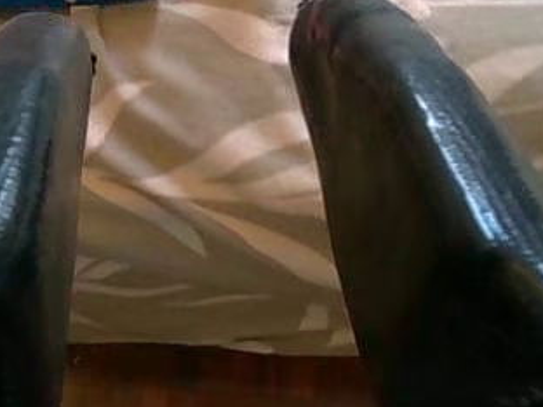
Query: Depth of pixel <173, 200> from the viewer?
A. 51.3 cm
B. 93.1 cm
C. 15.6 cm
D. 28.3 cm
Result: D. 28.3 cm
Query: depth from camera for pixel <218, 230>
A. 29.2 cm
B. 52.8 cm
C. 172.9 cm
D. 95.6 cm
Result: A. 29.2 cm
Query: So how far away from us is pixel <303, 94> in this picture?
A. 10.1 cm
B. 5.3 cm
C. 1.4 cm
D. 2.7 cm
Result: A. 10.1 cm
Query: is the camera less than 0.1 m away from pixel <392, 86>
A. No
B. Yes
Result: B. Yes
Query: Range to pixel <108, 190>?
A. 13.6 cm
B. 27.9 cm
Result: B. 27.9 cm
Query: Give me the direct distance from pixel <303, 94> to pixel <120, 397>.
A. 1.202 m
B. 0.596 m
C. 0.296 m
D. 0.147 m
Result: B. 0.596 m
